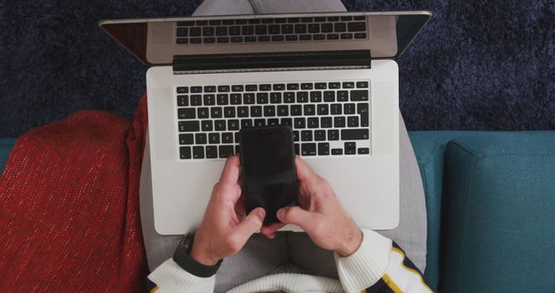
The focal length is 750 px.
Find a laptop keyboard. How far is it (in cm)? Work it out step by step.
Position in the image: (273, 107)
Edges: (178, 119), (368, 115)
Span in the image = √((368 - 178)² + (119 - 115)²) = 190 px
True span ≈ 27.0 cm
Distance = focal length × true span / span in the image = 750 × 27.0 / 190 = 106.6 cm
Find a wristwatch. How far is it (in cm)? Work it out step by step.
Position in the image: (190, 262)
Edges: (177, 245), (211, 276)
Span in the image = √((211 - 177)² + (276 - 245)²) = 46 px
True span ≈ 6.3 cm
Distance = focal length × true span / span in the image = 750 × 6.3 / 46 = 102.7 cm
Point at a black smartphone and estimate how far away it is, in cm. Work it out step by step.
Position in the image: (268, 169)
Edges: (265, 126), (270, 223)
Span in the image = √((270 - 265)² + (223 - 126)²) = 97 px
True span ≈ 13.1 cm
Distance = focal length × true span / span in the image = 750 × 13.1 / 97 = 101.3 cm
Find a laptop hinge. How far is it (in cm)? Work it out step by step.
Position in the image: (271, 61)
Edges: (173, 63), (370, 58)
Span in the image = √((370 - 173)² + (63 - 58)²) = 197 px
True span ≈ 27.7 cm
Distance = focal length × true span / span in the image = 750 × 27.7 / 197 = 105.5 cm
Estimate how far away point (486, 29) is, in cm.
138.7
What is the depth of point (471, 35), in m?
1.391
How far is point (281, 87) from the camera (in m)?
1.062
